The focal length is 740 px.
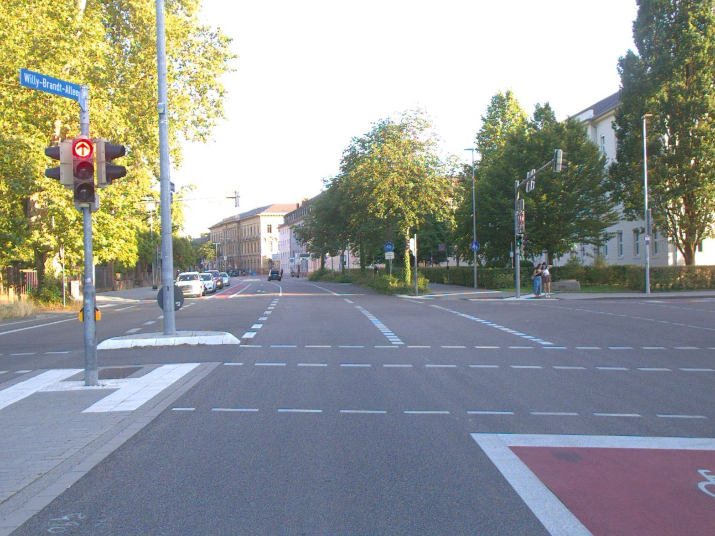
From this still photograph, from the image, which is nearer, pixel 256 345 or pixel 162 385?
pixel 162 385

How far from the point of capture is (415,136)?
43.7m

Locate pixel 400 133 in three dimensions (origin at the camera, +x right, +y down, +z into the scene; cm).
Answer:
(250, -742, 4269)

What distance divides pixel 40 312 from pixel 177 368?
22.2 meters

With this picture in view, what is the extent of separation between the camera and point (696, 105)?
39389 millimetres

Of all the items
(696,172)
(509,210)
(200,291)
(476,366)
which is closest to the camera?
(476,366)

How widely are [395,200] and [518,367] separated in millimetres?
29528

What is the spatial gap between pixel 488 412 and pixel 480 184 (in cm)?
4567

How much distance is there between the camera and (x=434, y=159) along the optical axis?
41.8m

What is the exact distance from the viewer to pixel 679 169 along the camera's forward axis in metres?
40.0

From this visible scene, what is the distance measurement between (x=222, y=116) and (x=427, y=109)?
12059 millimetres

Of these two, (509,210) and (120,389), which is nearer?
(120,389)

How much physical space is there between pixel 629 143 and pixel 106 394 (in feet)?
128

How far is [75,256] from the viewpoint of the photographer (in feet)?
120

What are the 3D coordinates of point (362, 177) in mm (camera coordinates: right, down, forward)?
(266, -5098, 43381)

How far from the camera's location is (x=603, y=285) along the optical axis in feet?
138

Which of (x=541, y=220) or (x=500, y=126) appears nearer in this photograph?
(x=541, y=220)

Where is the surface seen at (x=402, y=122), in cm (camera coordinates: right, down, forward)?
(307, -939, 5006)

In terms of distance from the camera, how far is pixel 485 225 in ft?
159

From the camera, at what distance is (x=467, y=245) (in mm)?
54044

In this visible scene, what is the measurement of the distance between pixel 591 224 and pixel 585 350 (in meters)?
33.5

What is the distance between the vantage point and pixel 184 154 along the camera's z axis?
130 feet

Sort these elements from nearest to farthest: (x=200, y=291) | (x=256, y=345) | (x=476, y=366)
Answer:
(x=476, y=366) → (x=256, y=345) → (x=200, y=291)
